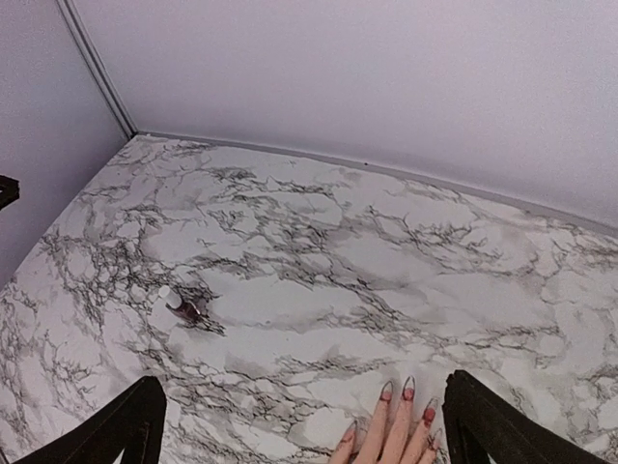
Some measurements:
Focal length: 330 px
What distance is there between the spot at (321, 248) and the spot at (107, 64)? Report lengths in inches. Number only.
27.4
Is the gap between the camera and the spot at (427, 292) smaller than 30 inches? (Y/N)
Y
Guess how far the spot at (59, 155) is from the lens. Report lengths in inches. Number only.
25.6
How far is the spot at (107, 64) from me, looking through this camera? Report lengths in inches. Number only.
25.9
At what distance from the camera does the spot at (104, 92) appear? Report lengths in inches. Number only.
28.0
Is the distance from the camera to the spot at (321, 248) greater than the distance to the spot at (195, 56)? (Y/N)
N
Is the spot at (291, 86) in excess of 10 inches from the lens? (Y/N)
Y
